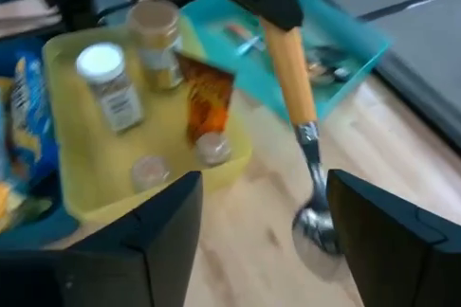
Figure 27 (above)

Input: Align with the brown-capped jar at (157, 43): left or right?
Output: left
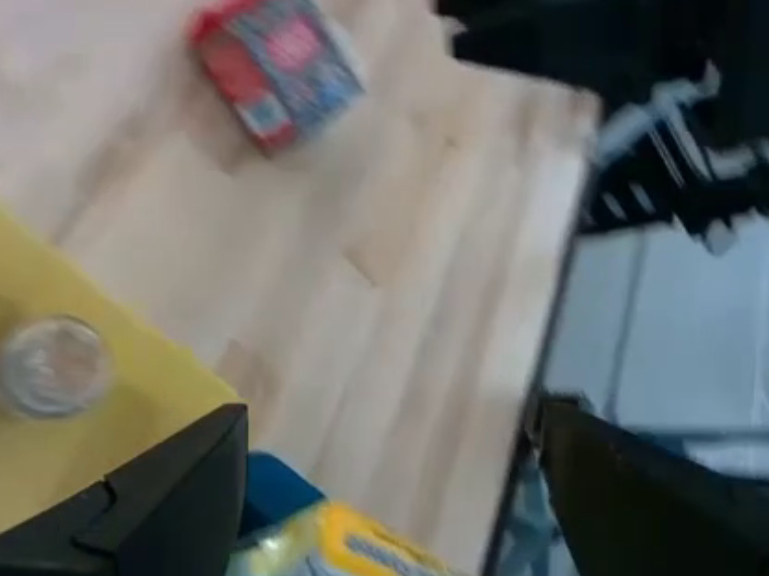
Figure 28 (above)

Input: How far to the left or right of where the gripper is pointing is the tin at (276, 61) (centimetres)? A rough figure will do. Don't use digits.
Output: left: five centimetres
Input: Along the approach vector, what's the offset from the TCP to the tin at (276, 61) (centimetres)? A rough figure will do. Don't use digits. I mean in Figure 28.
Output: twenty-five centimetres
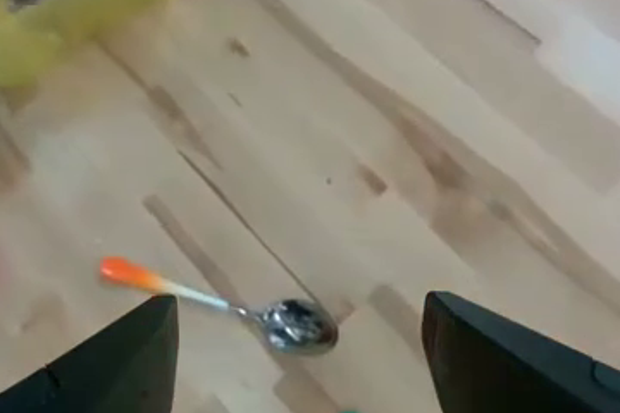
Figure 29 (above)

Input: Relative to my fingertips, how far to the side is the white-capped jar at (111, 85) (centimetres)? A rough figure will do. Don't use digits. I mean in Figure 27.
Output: left: fifteen centimetres
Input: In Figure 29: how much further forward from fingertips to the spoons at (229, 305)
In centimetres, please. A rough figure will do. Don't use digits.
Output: twenty-three centimetres
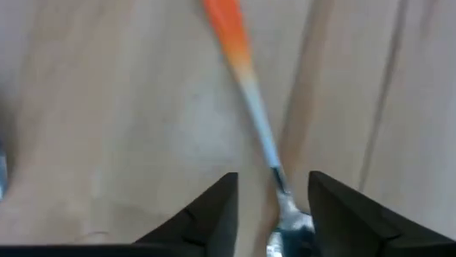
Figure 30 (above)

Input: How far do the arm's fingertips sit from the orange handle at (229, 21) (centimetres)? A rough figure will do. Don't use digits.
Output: eight centimetres
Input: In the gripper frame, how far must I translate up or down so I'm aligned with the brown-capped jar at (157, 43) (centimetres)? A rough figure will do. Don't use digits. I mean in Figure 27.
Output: up: three centimetres
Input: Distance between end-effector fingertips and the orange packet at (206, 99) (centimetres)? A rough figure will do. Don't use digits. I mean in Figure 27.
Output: twenty-four centimetres
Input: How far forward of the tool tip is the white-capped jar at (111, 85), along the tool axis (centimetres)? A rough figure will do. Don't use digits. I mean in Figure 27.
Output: twenty-three centimetres
